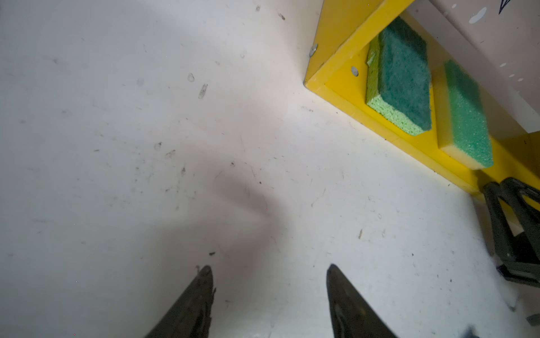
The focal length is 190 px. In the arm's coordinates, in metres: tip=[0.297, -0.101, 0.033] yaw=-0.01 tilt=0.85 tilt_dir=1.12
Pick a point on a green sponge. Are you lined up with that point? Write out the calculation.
Green sponge: pixel (398, 71)
Going straight down, the gripper lands at: (252, 264)
Error right in the image ≈ 0.129 m
Error up in the image ≈ 0.150 m
Image right, in the arm's axes = (cos(yaw), sin(yaw)) = (cos(-0.01), sin(-0.01)) = (1.000, -0.010)
Image up, in the arm's axes = (-sin(yaw), cos(yaw)) = (0.010, 1.000)
Move = error right × image right + error up × image up = 0.129 × (1.000, -0.010) + 0.150 × (0.010, 1.000) = (0.131, 0.149) m
Target = tip + move = (0.297, -0.101) + (0.131, 0.149) = (0.428, 0.048) m
Length of the move = √(0.131² + 0.149²) = 0.198 m
Lined up (within 0.02 m)? 0.198 ≥ 0.02, so no
